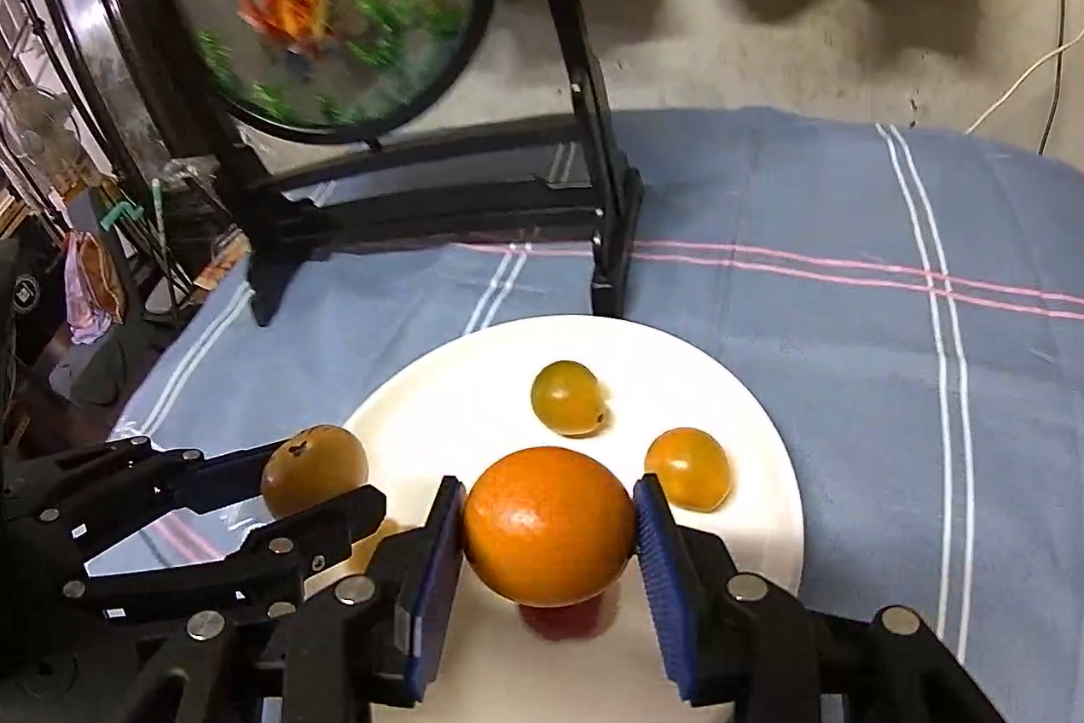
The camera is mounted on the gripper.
[request] Would the robot find the orange fruit at (548, 514) too wide for its fingers, which open to 1.7 centimetres?
[reply] Yes.
[request] Say whether the plate at (519, 718) appears up or down from the orange fruit at (548, 514) in the image.
[reply] Down.
[request] For the orange fruit at (548, 514) to reach the plate at (519, 718), which depth direction relative to the camera is needed: farther or closer?
[reply] Farther.
